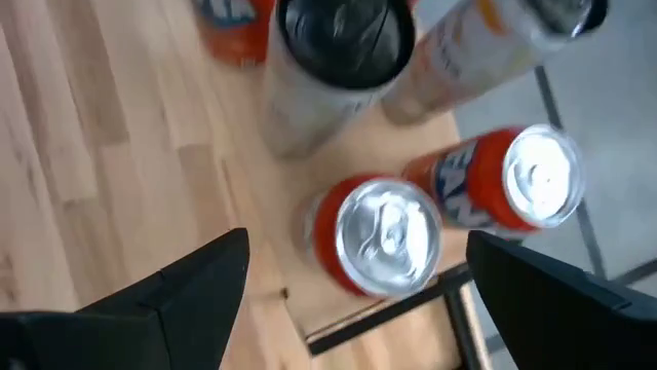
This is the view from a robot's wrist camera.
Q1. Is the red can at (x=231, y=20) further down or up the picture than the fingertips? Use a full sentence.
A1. The red can at (x=231, y=20) is further up in the picture.

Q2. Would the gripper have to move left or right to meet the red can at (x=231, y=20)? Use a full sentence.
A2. For alignment with the red can at (x=231, y=20), the direction of travel is left.

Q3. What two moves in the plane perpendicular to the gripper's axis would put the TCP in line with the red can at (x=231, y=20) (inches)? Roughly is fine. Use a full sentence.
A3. The sideways and vertical offset from the gripper's axis to the red can at (x=231, y=20) is 3 in left and 3 in up.

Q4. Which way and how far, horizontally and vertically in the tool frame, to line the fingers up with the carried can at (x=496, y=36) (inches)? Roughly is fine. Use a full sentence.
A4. Aligning the claw with the carried can at (x=496, y=36) in the gripper's frame takes 3 in right and 3 in up.

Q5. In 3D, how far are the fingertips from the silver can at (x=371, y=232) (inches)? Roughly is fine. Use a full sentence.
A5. Measured from the fingertips, the silver can at (x=371, y=232) is 2 in away.

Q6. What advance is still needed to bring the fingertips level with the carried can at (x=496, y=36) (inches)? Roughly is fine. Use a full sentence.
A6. Along the gripper's pointing direction, the carried can at (x=496, y=36) lies ahead of the fingertips by 3 in.

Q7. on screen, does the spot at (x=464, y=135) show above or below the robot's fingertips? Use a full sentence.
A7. In the image, the spot at (x=464, y=135) is above the robot's fingertips.

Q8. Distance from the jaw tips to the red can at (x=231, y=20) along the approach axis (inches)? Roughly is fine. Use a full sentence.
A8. The remaining forward travel before the fingers are even with the red can at (x=231, y=20) is 5 in.

